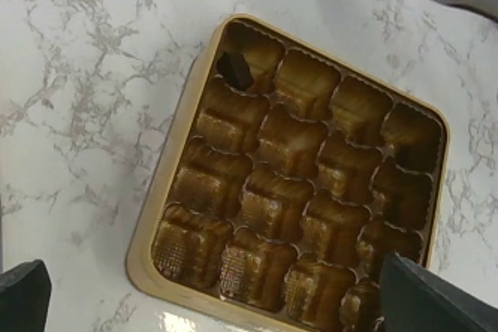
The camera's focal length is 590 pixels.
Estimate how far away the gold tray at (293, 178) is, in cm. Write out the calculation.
Physical size ≈ 18.5 cm
Edge pixels: (251, 328), (345, 65)
Size in the image = √((345 - 251)² + (328 - 65)²) = 279 px
Distance from the camera = focal length × physical size / size in the image = 590 × 18.5 / 279 = 39.1 cm
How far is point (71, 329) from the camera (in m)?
0.349
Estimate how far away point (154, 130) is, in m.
0.396
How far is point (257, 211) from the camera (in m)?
0.387
